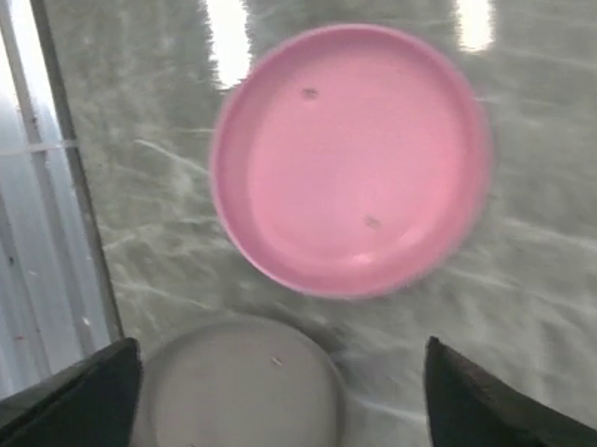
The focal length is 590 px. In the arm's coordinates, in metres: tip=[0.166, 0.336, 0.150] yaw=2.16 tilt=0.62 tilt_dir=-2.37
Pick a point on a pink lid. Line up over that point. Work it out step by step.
Pink lid: pixel (349, 170)
Where the gripper would land: (326, 251)
Gap right in the image ≈ 0.009 m
Gap up in the image ≈ 0.037 m
Image right, in the arm's axes = (cos(yaw), sin(yaw)) = (cos(2.16), sin(2.16)) = (-0.556, 0.831)
Image up, in the arm's axes = (-sin(yaw), cos(yaw)) = (-0.831, -0.556)
Move = gap right * image right + gap up * image up = 0.009 * (-0.556, 0.831) + 0.037 * (-0.831, -0.556) = (-0.036, -0.013) m
Target = tip + move = (0.166, 0.336) + (-0.036, -0.013) = (0.130, 0.323) m
Distance to move = sqrt((-0.036)^2 + (-0.013)^2) = 0.038 m
Lined up to begin with (within 0.02 m)? 0.038 >= 0.02, so no
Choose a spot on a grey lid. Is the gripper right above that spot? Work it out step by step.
Grey lid: pixel (239, 415)
Where the gripper would land: (326, 251)
Gap right in the image ≈ -0.046 m
Gap up in the image ≈ -0.093 m
Image right, in the arm's axes = (cos(yaw), sin(yaw)) = (cos(2.16), sin(2.16)) = (-0.556, 0.831)
Image up, in the arm's axes = (-sin(yaw), cos(yaw)) = (-0.831, -0.556)
Move = gap right * image right + gap up * image up = -0.046 * (-0.556, 0.831) + (-0.093) * (-0.831, -0.556) = (0.103, 0.013) m
Target = tip + move = (0.166, 0.336) + (0.103, 0.013) = (0.269, 0.349) m
Distance to move = sqrt(0.103^2 + 0.013^2) = 0.104 m
Lined up (within 0.02 m)? 0.104 >= 0.02, so no
